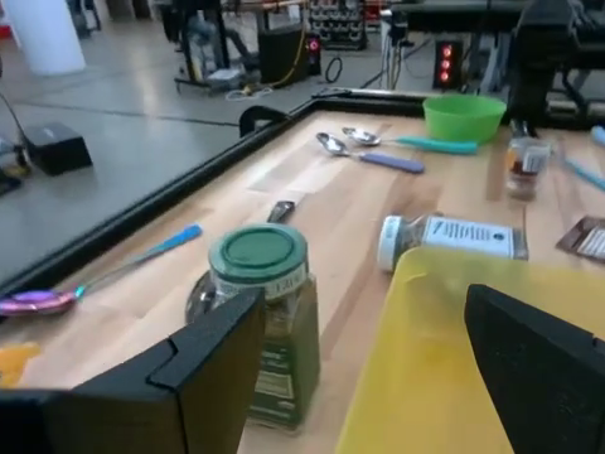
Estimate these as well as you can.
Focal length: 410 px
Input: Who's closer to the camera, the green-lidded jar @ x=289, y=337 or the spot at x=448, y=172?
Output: the green-lidded jar @ x=289, y=337
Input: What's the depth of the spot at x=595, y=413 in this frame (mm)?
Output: about 58 millimetres
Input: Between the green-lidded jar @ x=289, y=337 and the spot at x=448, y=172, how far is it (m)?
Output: about 0.385 metres
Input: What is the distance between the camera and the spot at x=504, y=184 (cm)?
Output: about 44.4 centimetres
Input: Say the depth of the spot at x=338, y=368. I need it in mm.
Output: about 256 millimetres
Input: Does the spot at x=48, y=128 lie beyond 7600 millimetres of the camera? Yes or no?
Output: no
